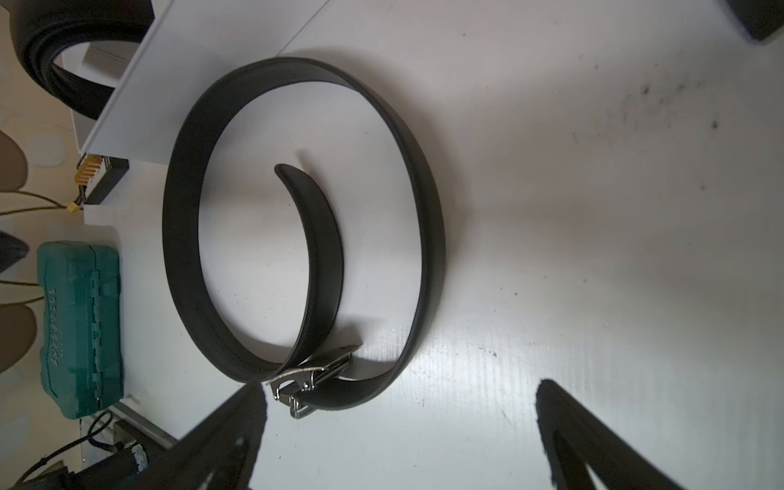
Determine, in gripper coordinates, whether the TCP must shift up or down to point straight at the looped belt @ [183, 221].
Move the gripper down.
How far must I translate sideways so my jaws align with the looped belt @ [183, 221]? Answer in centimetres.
For the looped belt @ [183, 221]: 23.9 cm left.
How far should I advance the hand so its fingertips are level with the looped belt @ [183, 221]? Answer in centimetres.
I'd say 22.0 cm.
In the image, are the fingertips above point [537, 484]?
Yes.
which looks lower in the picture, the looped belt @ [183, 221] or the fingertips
In the picture, the fingertips appear lower than the looped belt @ [183, 221].
